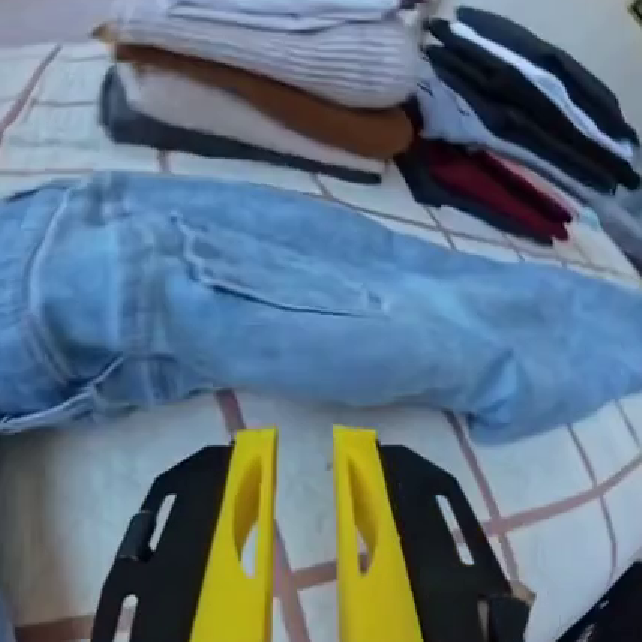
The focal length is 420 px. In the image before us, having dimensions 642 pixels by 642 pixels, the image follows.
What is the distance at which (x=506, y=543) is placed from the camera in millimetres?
296

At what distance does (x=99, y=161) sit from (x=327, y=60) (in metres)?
0.27

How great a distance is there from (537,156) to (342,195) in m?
0.34

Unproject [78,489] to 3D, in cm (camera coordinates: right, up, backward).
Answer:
(-13.6, -8.8, -19.6)

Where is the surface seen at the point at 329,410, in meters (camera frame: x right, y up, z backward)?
(0.006, -0.064, -0.301)

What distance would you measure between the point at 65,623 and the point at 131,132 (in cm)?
48.7

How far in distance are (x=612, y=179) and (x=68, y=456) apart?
2.894 ft

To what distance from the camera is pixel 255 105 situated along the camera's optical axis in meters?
0.47

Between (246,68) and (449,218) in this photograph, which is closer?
(246,68)

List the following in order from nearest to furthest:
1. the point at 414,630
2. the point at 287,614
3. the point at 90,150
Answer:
1. the point at 414,630
2. the point at 287,614
3. the point at 90,150

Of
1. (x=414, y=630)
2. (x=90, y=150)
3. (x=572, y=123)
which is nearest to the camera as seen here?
(x=414, y=630)

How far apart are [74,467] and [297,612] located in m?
0.15

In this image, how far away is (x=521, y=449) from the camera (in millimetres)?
372

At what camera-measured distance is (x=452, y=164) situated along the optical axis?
673 mm

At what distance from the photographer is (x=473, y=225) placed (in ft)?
2.31

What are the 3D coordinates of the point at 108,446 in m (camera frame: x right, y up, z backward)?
(-0.126, -0.069, -0.220)

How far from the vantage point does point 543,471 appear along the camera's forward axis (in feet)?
1.21

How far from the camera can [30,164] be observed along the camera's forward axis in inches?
14.53

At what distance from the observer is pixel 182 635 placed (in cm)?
5.5

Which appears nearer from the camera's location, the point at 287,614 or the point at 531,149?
the point at 287,614

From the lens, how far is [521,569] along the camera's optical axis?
0.28 meters

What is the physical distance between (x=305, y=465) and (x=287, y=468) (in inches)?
0.52

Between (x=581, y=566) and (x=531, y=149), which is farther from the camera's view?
(x=531, y=149)
